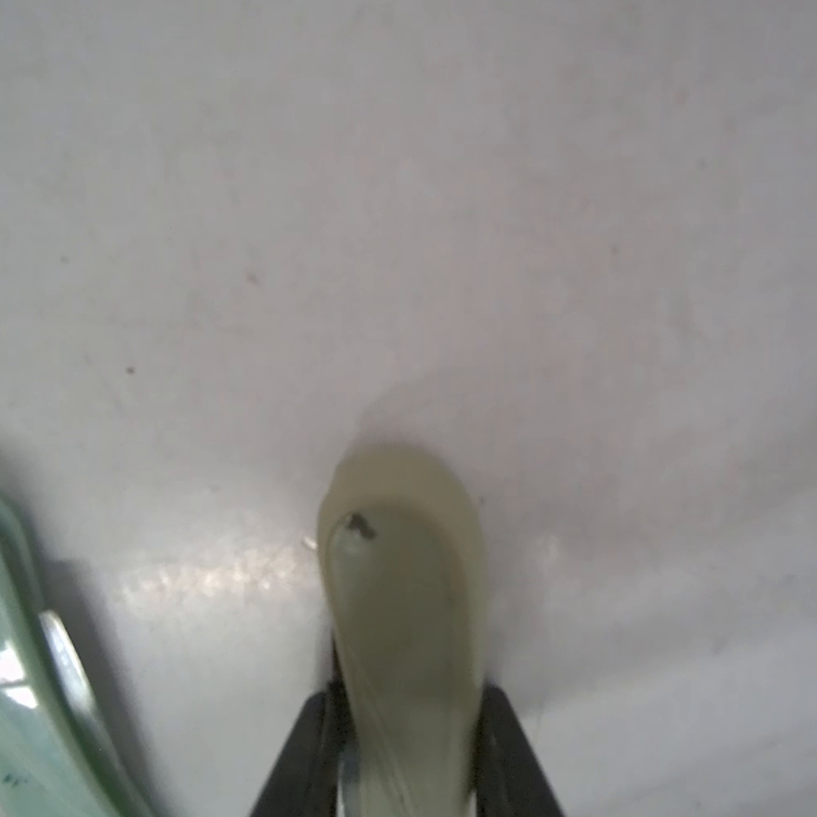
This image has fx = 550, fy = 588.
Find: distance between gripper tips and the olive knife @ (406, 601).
~3.3 cm.
